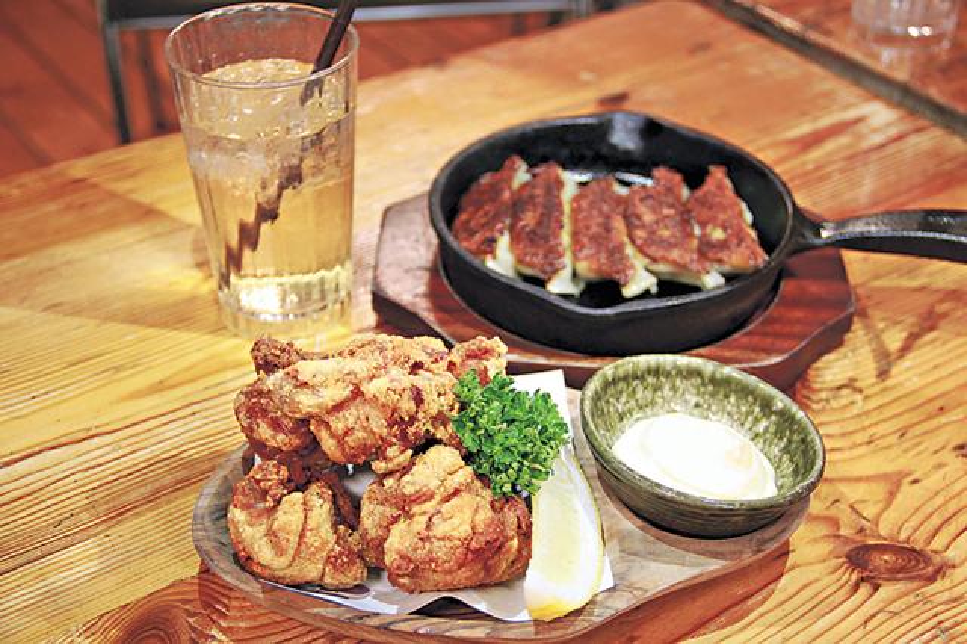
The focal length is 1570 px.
Prompt: How wide does the hand have to open to take the fried chicken piece at (381, 396)? No need to be exact. Tell me briefly.
Response: Around 5 cm, I'd say.

Prompt: How wide does the hand have to open to take the parsley garnish? No need to be exact. Tell me briefly.
Response: Around 5 cm, I'd say.

Prompt: What length does the wooden serving board at (748, 349) have? No need to be exact. Tell me briefly.
Response: Roughly 21 cm.

Prompt: Is the width of the lemon wedge above 1 cm? (Y/N)
Response: Y

Prompt: From the image, estimate how long the green ceramic bowl really is. No need to be exact. Tell me briefly.
Response: Best guess, 10 cm.

